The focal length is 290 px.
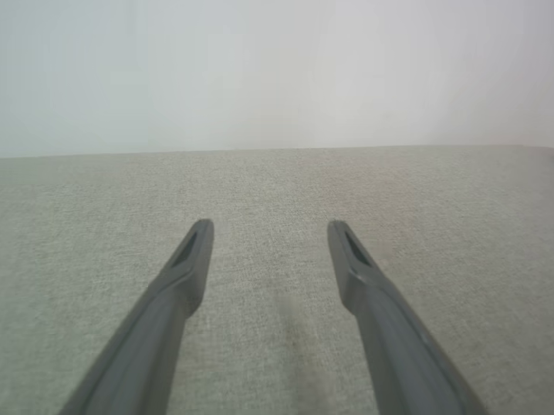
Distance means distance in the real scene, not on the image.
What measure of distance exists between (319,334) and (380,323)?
75 millimetres

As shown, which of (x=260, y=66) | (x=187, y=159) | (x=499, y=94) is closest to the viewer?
(x=187, y=159)

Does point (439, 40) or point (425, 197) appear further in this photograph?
point (439, 40)

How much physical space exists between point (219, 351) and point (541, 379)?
0.152 meters

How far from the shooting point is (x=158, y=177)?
0.254 meters

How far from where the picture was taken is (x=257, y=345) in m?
0.128

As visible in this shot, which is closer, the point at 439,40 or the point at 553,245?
the point at 553,245

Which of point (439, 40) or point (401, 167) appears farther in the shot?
point (439, 40)

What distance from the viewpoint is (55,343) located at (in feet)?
0.385

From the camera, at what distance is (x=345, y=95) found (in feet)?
1.751

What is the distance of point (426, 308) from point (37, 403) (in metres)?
0.185

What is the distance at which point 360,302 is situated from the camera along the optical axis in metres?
0.079

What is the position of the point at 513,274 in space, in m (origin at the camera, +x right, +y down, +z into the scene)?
(0.152, 0.043, 0.184)

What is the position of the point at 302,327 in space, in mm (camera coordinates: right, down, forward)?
(13, 59, 138)

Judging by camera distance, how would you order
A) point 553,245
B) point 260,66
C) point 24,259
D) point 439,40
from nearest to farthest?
1. point 24,259
2. point 553,245
3. point 260,66
4. point 439,40

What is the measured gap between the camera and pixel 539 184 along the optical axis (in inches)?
12.00

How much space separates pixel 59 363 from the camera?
111mm

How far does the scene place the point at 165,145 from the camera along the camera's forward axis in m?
0.486

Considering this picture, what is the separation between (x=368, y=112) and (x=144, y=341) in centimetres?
58.4

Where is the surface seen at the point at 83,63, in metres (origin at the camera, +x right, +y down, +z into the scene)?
(-0.279, -0.210, 0.395)

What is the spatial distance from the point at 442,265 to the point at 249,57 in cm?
41.5

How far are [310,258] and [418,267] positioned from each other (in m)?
0.068

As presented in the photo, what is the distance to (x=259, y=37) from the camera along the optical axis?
1.463ft
